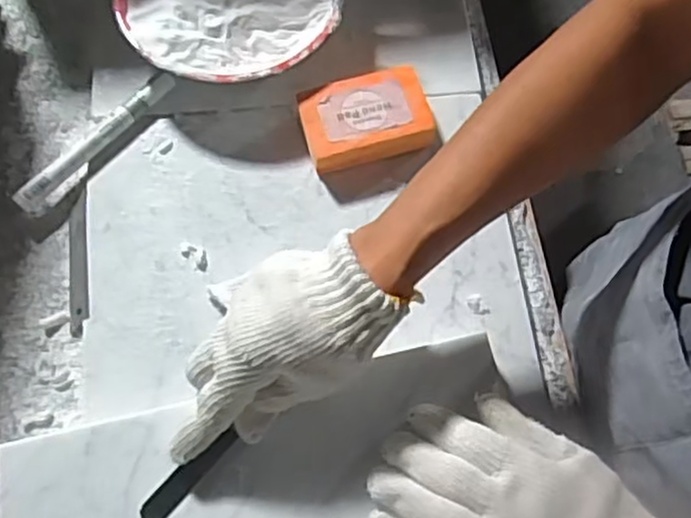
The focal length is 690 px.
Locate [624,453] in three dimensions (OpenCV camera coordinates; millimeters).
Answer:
(172, 118, 412)

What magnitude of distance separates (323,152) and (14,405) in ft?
0.875

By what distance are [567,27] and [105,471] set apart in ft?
1.192

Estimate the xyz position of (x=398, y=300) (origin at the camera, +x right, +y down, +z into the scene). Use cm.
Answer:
(3.0, 2.1, 36.5)

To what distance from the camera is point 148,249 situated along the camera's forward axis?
499 mm

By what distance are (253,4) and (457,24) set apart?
174 mm

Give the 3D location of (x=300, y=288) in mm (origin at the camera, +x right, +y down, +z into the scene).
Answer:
(-23, 16, 381)

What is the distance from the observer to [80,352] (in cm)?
47.9

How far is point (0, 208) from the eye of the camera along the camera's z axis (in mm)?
527

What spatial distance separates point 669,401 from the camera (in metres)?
0.348

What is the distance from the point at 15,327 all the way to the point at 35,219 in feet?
0.269

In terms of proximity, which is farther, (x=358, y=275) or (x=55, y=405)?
(x=55, y=405)

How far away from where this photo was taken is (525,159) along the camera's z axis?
35.4 centimetres

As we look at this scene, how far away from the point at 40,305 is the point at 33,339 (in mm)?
24

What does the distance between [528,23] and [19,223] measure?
1411 millimetres

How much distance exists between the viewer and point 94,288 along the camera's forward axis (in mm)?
489

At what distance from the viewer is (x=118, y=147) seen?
0.529 m

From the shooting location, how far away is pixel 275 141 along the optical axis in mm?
533

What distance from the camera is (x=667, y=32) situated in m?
0.305
